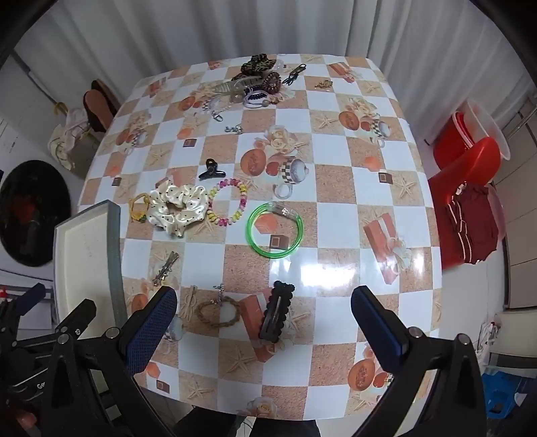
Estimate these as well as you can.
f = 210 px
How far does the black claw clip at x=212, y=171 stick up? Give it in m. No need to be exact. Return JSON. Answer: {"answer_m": 0.02}
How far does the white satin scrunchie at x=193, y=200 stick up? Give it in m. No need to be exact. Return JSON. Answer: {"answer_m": 0.05}
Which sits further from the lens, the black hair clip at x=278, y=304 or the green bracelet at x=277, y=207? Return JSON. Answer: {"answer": "green bracelet"}
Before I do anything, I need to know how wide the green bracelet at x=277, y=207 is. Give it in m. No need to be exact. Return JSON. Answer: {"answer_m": 0.08}
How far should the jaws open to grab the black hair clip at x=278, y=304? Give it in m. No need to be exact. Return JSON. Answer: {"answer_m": 0.03}
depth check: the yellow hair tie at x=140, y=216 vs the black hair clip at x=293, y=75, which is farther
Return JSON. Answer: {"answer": "black hair clip"}
